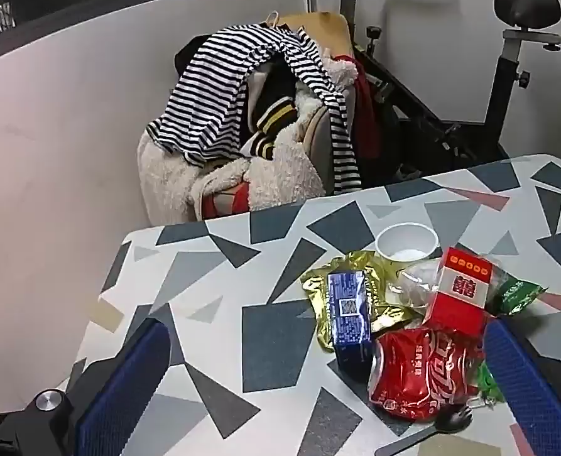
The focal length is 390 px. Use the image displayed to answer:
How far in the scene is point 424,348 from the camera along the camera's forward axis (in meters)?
0.371

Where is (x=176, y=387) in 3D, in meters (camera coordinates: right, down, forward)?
(-0.134, 0.200, 0.448)

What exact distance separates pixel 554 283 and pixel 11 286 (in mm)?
1304

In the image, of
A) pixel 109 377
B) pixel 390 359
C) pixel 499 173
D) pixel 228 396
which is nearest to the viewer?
pixel 109 377

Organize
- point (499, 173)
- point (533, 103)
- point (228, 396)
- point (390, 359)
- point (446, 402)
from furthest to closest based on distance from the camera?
point (533, 103) → point (499, 173) → point (228, 396) → point (390, 359) → point (446, 402)

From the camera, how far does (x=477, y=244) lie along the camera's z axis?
0.534m

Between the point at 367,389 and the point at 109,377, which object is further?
the point at 367,389

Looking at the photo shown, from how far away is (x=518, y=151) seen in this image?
1.256 metres

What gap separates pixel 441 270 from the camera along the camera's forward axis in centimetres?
37.4

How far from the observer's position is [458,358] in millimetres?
333

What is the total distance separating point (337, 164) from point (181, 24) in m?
0.761

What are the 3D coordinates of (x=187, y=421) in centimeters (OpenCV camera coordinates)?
(-11.3, 22.5, 40.3)

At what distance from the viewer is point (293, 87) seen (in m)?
0.940

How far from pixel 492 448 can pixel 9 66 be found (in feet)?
4.136

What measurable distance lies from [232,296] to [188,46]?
859 mm

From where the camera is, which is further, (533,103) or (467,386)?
(533,103)

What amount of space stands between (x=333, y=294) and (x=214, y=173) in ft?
2.281

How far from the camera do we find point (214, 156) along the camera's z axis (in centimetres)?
104.2

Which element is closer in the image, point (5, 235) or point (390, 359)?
point (390, 359)

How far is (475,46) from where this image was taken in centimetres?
116.5

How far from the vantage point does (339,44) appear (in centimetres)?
103.7

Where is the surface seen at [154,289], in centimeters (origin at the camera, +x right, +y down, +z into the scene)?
(-21.2, 10.3, 62.3)

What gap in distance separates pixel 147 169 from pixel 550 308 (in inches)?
40.69
